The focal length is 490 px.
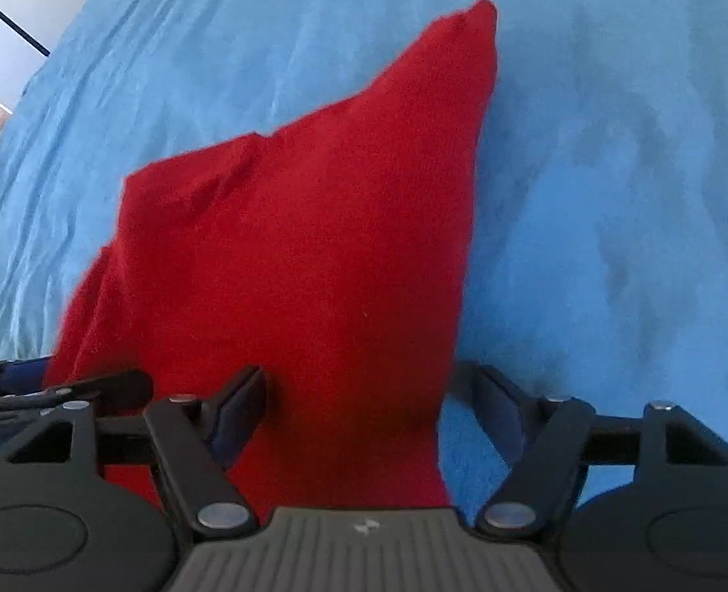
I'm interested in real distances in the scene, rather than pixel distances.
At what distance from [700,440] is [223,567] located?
0.081 meters

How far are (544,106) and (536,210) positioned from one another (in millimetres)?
54

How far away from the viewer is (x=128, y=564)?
4.7 cm

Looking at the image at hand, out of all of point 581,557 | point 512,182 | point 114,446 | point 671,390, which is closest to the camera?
point 581,557

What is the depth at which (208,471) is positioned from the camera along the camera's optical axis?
7.1 centimetres

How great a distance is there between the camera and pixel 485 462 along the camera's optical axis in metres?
0.159

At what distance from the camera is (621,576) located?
0.148 feet

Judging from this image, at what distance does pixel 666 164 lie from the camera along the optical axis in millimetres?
164

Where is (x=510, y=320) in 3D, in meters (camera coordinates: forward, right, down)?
(0.174, 0.053, 0.009)

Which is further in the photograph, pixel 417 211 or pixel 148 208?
pixel 148 208

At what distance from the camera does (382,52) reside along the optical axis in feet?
0.849

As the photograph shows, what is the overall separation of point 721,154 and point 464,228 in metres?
0.116

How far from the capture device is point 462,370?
0.174 metres

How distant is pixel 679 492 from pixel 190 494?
72 mm

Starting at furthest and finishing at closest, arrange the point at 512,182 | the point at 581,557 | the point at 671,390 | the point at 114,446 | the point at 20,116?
1. the point at 20,116
2. the point at 512,182
3. the point at 671,390
4. the point at 114,446
5. the point at 581,557

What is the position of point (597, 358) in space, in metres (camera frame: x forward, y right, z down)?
(0.155, 0.080, 0.022)

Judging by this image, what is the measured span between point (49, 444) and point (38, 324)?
333 millimetres

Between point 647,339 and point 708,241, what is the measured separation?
0.047 meters

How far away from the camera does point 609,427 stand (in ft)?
0.284

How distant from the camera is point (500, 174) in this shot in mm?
195

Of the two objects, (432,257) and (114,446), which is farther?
(432,257)

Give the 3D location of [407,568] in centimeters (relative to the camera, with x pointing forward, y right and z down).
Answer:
(5.1, 0.5, 3.2)

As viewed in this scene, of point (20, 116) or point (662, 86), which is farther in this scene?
point (20, 116)
